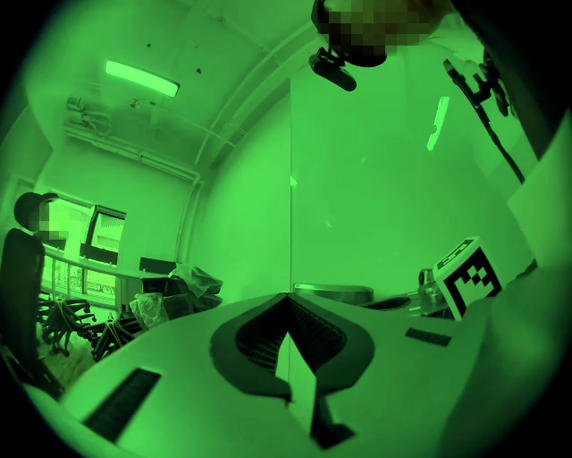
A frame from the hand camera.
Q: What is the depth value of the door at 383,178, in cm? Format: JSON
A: {"estimate_cm": 22}
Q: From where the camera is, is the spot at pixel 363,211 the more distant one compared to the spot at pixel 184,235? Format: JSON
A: {"estimate": false}
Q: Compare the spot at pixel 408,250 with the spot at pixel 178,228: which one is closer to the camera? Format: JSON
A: {"estimate": "spot at pixel 408,250"}
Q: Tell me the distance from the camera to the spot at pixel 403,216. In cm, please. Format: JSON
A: {"estimate_cm": 23}
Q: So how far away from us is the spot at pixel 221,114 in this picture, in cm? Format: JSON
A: {"estimate_cm": 177}
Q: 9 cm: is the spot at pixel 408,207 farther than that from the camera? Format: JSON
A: {"estimate": true}
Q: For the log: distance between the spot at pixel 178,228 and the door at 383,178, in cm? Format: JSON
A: {"estimate_cm": 328}
